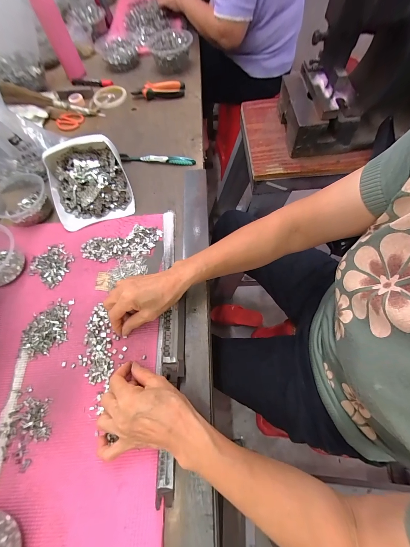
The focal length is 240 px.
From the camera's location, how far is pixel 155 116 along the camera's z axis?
2.078ft

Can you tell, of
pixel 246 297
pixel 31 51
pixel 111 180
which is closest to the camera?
pixel 111 180

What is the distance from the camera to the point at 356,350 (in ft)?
0.92

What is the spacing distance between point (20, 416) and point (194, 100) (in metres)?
0.80

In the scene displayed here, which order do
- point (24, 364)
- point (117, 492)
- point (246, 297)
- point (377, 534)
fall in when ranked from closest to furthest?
point (377, 534)
point (117, 492)
point (24, 364)
point (246, 297)

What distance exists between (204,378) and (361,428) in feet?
0.82

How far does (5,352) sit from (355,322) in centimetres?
52.1

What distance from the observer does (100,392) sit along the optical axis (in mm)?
338

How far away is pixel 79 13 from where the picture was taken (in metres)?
0.79

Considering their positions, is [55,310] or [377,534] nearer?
[377,534]

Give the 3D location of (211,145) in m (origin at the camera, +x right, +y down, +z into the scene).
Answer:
(0.043, -0.916, 1.673)

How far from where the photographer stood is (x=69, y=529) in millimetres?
280

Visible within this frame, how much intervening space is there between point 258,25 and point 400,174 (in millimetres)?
945

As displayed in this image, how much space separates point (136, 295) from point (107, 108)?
640 millimetres

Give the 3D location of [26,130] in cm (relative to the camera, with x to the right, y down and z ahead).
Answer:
(-41.5, -33.4, 53.9)

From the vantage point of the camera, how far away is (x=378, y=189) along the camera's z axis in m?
0.27

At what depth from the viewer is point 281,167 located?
0.56 m

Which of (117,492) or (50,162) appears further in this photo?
(50,162)

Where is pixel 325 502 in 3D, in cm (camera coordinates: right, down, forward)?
(12.4, 23.7, 24.7)

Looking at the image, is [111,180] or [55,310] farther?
[111,180]

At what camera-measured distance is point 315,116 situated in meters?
0.51

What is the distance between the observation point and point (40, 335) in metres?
0.37

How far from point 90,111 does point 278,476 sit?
0.89m
